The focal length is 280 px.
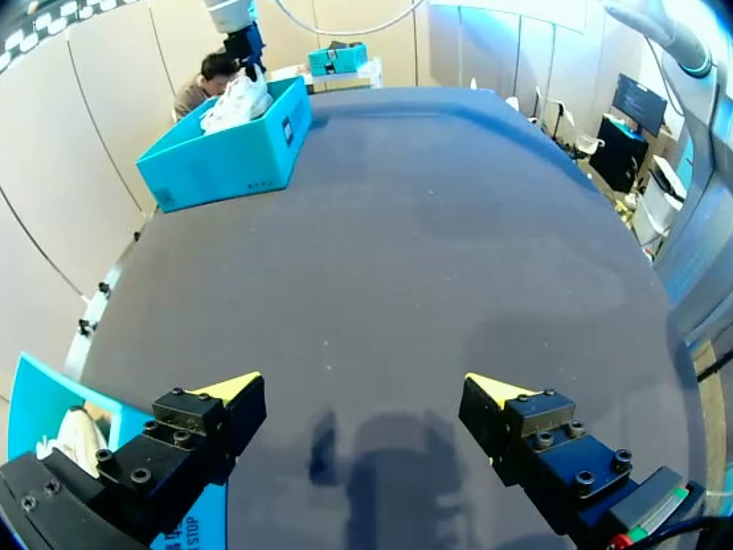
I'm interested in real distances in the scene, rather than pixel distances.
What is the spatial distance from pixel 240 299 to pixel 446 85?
2.29m

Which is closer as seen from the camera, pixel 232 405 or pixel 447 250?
pixel 232 405

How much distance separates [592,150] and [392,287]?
211.9cm

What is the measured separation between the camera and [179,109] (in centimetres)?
122.9

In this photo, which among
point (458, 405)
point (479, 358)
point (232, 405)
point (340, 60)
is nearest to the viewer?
point (232, 405)

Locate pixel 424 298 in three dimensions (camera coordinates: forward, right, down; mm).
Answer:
(309, 65, 26)

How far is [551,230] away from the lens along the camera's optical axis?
0.36 m

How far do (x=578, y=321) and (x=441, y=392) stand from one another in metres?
0.20

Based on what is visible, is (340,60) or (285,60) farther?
(285,60)

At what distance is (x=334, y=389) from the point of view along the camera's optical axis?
0.830ft

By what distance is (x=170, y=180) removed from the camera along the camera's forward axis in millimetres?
422

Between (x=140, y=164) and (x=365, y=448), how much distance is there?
594 millimetres

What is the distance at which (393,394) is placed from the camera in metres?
0.24

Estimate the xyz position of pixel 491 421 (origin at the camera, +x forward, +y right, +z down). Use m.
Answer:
(0.079, 0.042, 0.050)

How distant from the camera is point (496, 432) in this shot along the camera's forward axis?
0.07m

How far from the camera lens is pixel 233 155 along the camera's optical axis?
40.3 cm

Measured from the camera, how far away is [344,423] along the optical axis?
23.1cm

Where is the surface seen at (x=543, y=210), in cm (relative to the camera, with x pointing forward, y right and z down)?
(38.8, 29.2, -10.5)

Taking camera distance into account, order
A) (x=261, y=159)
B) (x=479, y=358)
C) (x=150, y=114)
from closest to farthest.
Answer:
(x=479, y=358), (x=261, y=159), (x=150, y=114)

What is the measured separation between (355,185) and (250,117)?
30.1 cm

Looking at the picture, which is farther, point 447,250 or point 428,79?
point 428,79

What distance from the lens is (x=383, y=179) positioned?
46.2cm

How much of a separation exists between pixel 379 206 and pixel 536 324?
27.6cm
